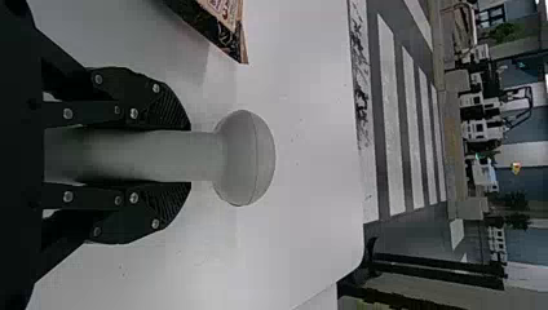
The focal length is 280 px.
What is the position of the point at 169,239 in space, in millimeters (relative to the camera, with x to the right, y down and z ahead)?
(-89, 70, 228)

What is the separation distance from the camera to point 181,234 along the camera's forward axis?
237mm

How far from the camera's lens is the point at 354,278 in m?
2.05

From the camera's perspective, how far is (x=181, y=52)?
25.1 cm

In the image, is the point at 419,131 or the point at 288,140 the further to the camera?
the point at 419,131

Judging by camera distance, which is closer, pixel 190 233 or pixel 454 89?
pixel 190 233

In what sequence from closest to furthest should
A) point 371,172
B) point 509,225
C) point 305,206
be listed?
point 305,206
point 371,172
point 509,225

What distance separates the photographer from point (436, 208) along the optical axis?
4.69 metres

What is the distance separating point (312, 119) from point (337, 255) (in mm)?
214

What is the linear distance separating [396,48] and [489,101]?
6352mm

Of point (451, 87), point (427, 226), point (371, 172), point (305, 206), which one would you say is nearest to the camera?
point (305, 206)

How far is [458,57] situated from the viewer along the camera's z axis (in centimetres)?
596.2

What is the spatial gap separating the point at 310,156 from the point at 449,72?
258.66 inches

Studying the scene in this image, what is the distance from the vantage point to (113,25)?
0.680 ft

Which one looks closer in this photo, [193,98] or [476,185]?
[193,98]

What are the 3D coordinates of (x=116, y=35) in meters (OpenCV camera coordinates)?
(-0.121, -0.089, 0.209)

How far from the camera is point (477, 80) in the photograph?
291.99 inches

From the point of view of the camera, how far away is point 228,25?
0.23 metres

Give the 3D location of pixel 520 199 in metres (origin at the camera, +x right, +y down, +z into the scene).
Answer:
(9.918, 1.882, 11.413)

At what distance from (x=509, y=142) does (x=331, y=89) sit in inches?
597.63

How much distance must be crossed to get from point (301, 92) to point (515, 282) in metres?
15.09

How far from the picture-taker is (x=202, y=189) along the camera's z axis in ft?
0.84

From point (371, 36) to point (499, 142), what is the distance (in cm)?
811.2
